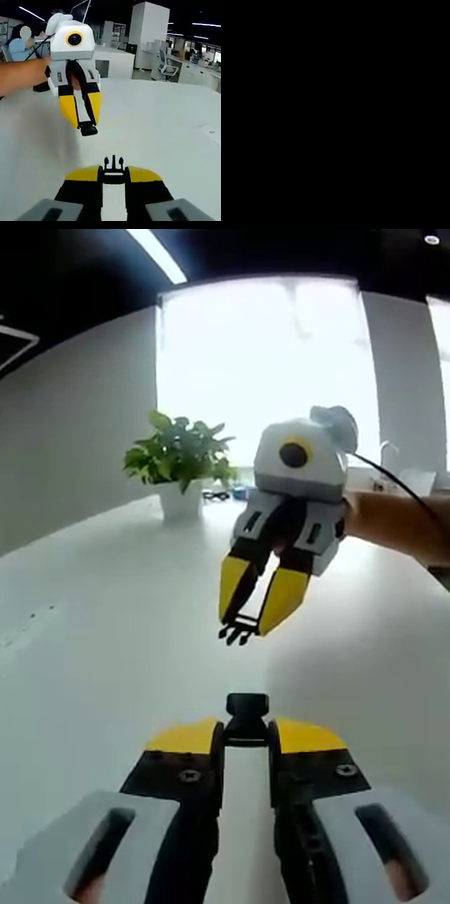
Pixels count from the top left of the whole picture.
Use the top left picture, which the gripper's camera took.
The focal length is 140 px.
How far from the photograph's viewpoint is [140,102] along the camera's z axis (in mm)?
464

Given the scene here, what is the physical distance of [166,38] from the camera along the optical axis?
429.4cm

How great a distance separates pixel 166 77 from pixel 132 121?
3154 millimetres

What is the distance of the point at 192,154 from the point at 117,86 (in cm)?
40.8

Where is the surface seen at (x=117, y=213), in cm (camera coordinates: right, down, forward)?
(0.8, 13.1, 15.0)

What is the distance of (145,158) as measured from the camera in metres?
0.24

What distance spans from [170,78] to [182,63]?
0.57 metres

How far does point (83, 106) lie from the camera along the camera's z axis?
397 millimetres

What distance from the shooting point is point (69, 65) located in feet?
0.77

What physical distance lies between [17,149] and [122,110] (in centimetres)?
28.2

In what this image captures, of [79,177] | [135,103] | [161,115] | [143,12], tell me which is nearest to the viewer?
[79,177]

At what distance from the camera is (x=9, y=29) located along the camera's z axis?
4.21m

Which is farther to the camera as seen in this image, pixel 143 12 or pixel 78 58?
pixel 143 12

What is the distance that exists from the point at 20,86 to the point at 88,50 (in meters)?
0.21

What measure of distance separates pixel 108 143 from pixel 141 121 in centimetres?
11.8

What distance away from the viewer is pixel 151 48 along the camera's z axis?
3977 millimetres

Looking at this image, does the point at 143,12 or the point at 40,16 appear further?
the point at 40,16

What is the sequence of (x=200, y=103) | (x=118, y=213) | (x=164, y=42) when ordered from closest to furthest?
(x=118, y=213)
(x=200, y=103)
(x=164, y=42)

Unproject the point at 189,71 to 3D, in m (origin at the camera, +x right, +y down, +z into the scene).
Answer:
(1.555, -0.753, 2.479)

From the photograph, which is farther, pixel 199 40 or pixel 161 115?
pixel 199 40

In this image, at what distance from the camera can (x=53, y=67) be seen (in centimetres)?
22.5

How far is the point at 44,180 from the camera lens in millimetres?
178

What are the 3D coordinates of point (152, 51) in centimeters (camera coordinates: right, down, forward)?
(125.3, -176.5, 394.7)
